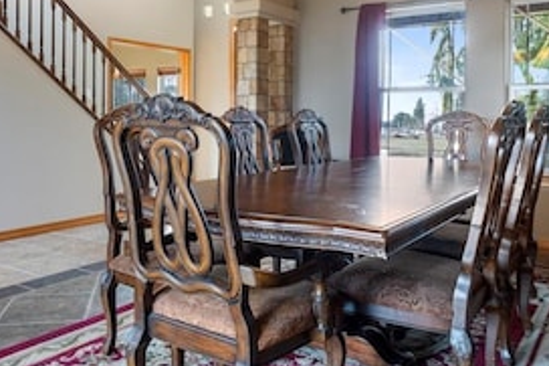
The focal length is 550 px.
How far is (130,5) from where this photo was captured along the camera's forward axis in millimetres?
6457

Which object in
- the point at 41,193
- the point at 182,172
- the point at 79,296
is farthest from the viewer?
the point at 41,193

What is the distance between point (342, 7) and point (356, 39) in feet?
1.35

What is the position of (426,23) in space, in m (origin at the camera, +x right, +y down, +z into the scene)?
(1.40, -1.50, 5.03)

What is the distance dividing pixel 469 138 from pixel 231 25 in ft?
12.9

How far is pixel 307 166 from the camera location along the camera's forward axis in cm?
320

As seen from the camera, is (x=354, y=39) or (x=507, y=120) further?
(x=354, y=39)

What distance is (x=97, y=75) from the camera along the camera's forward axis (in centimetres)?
589

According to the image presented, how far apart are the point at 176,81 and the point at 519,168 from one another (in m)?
7.56

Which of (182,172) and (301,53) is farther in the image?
(301,53)

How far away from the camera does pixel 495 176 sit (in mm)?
1785

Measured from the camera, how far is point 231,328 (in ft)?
5.34

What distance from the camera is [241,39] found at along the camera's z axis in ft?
17.3

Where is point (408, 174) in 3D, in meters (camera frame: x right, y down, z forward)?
(0.70, -0.06, 2.93)

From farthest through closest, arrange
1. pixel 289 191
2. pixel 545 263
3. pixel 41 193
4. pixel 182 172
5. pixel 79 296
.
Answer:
pixel 41 193 → pixel 545 263 → pixel 79 296 → pixel 289 191 → pixel 182 172

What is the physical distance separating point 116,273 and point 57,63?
4086 millimetres

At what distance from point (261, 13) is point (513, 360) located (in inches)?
145

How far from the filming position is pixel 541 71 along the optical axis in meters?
4.59

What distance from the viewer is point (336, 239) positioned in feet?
5.06

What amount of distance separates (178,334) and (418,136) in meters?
3.94

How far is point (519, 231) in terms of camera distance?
234 cm

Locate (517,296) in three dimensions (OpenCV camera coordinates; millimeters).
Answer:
(1119, 502, 2676)

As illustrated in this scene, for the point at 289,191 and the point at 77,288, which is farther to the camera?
the point at 77,288
